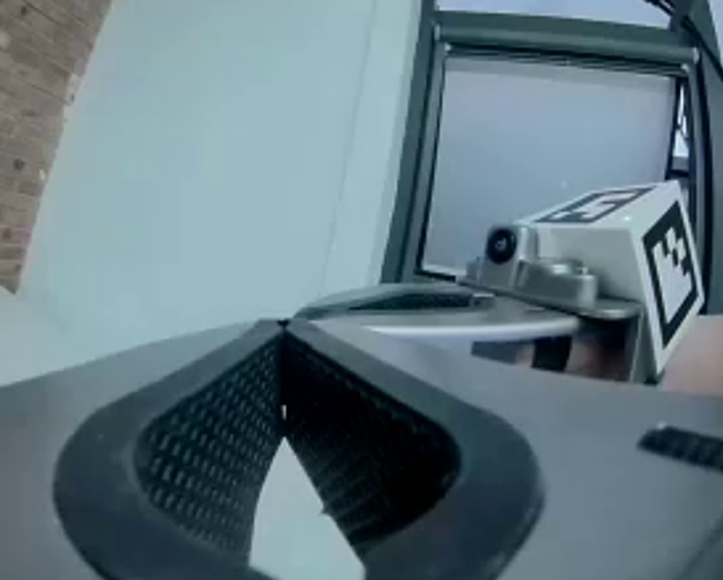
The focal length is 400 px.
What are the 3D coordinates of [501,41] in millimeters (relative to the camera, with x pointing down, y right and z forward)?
(-725, 472, 1069)

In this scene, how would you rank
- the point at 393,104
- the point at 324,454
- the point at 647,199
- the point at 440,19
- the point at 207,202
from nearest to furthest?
the point at 324,454, the point at 647,199, the point at 393,104, the point at 207,202, the point at 440,19

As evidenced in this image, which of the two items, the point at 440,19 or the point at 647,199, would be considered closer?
the point at 647,199

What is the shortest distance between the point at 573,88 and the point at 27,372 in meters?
1.64

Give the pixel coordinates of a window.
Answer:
(552, 123)

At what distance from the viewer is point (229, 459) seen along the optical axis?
95 mm

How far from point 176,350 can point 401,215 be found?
3.384ft

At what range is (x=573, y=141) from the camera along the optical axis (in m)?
1.14

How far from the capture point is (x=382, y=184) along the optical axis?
2.932 ft

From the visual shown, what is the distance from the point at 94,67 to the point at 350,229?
43.64 inches

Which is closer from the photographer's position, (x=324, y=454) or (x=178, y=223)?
(x=324, y=454)

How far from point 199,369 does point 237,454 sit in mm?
26

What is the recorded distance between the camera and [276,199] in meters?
0.96

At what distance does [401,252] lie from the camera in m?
1.13

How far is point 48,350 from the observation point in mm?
854

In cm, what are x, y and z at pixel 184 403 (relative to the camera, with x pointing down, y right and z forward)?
(2.3, -3.2, 7.5)

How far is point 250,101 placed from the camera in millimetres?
959

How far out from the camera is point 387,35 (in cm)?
86.9
